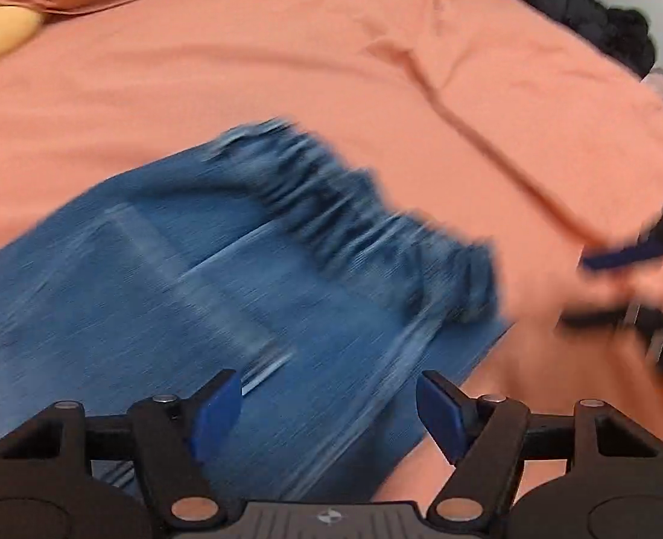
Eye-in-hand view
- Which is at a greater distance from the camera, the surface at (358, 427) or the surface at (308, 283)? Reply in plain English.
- The surface at (308, 283), by depth.
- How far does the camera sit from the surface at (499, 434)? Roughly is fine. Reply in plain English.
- 8 cm from the camera.
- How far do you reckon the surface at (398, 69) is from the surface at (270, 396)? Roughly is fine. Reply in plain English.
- 39 cm
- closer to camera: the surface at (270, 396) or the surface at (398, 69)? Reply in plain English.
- It's the surface at (270, 396).
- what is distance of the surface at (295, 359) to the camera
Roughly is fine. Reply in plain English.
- It's 21 cm away.
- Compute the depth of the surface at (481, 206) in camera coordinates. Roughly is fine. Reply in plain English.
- The camera is 35 cm from the surface at (481, 206).
